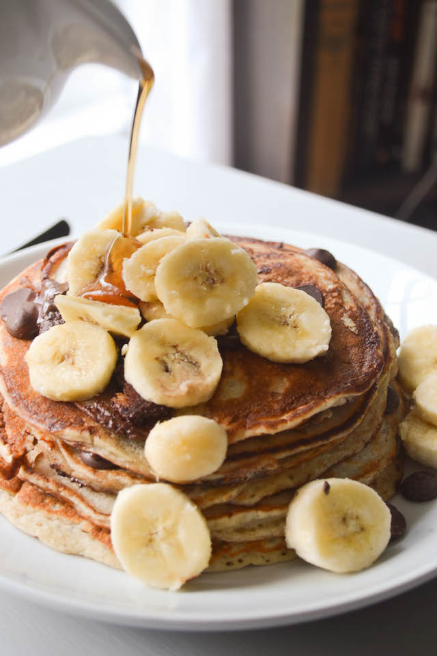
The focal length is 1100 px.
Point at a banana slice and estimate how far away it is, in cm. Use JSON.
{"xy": [160, 535], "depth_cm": 31.1}
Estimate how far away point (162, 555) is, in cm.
31.0
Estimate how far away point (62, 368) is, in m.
0.333
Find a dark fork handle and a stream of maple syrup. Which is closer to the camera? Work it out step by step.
Dark fork handle: pixel (48, 235), depth ≈ 49.0 cm
Stream of maple syrup: pixel (123, 241), depth ≈ 36.0 cm
Compare the depths: 36.0 < 49.0
Answer: stream of maple syrup
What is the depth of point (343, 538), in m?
0.317
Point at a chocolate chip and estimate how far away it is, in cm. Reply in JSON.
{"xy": [96, 461], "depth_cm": 32.8}
